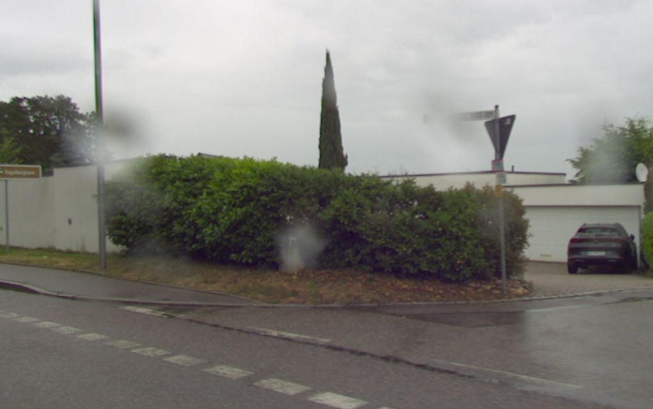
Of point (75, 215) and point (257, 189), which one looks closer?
point (257, 189)

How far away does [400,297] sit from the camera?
9967 millimetres

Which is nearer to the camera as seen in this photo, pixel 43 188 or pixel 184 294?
pixel 184 294

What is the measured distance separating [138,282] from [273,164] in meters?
3.57

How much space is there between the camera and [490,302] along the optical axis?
33.1 feet

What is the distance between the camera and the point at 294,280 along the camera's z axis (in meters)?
11.2

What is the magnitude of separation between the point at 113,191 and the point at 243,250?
5085 mm

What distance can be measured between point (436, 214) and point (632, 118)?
24711 mm

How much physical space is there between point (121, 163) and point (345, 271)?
30.8ft

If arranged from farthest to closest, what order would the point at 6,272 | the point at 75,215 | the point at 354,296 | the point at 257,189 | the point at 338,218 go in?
1. the point at 75,215
2. the point at 6,272
3. the point at 257,189
4. the point at 338,218
5. the point at 354,296

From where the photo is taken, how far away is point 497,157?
34.4 feet

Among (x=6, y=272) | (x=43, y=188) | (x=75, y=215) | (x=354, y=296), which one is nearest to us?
(x=354, y=296)

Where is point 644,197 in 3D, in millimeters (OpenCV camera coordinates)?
(10902, -230, 21329)

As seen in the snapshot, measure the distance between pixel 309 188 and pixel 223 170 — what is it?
2.11 metres

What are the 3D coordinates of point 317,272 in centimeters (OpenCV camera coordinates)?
(-15, 117, 1143)

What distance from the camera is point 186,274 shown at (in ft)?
41.3

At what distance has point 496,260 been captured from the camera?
10728mm

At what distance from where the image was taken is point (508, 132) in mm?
10296

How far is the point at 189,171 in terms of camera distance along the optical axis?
43.4ft

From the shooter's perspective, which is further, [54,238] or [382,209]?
[54,238]

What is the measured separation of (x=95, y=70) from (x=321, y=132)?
56.9 ft

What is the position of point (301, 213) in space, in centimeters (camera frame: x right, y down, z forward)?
(-46, 17, 1223)

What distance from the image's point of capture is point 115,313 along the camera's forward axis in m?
15.5
